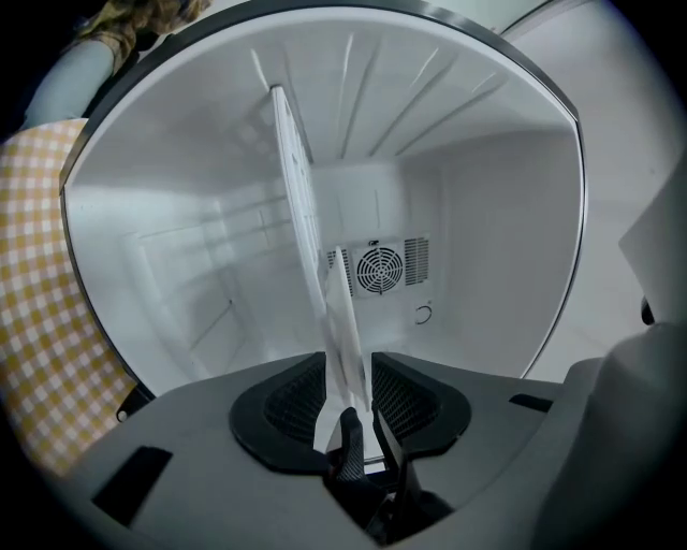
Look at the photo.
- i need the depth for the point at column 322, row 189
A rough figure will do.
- 22cm
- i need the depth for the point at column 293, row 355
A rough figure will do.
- 32cm
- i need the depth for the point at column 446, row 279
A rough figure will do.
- 29cm
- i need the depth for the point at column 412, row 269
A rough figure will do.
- 28cm
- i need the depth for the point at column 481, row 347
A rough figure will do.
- 21cm
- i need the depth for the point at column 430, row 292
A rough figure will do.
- 31cm
